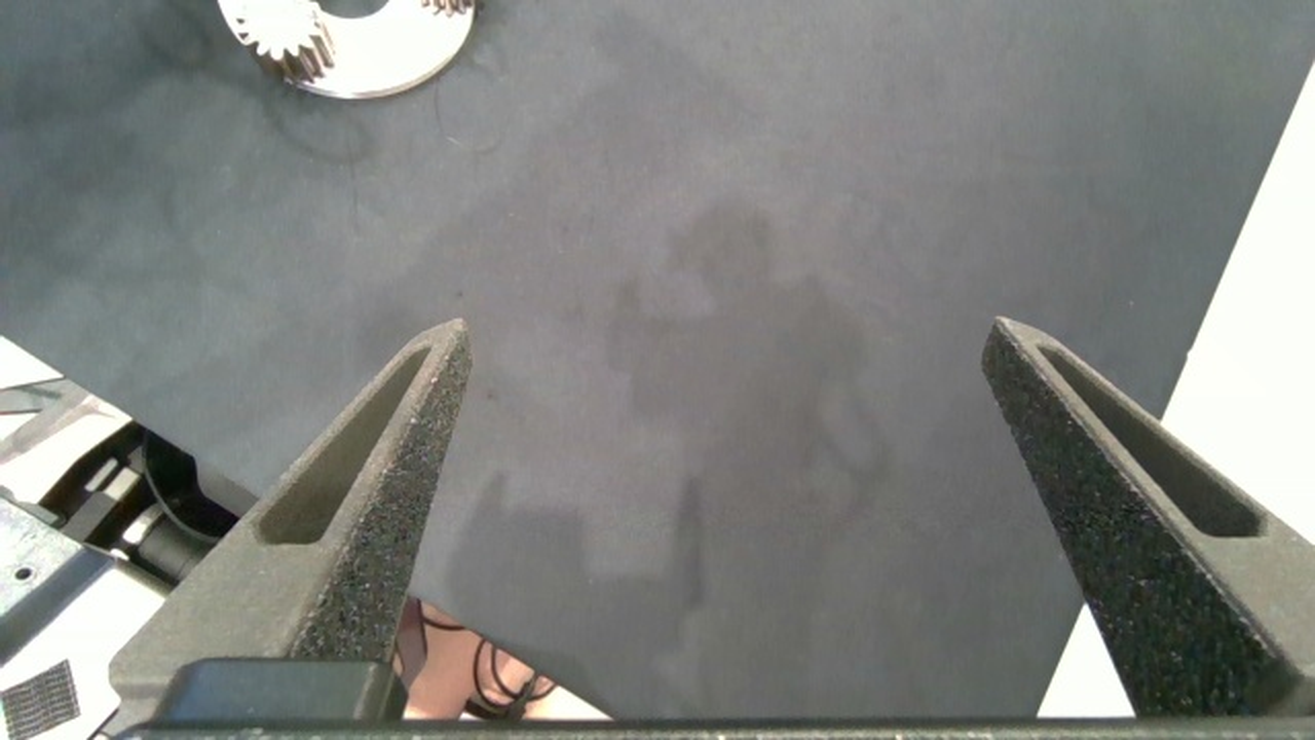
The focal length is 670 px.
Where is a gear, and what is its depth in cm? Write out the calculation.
Position in the image: (280, 29)
Endpoints: (241, 41), (331, 41)
Span in the image = 331 - 241 = 90 px
True span ~ 4.7 cm
Distance = focal length * true span / span in the image = 670 * 4.7 / 90 = 35.0 cm
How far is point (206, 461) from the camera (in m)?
0.334
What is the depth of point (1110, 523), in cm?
8.9
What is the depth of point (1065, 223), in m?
0.442
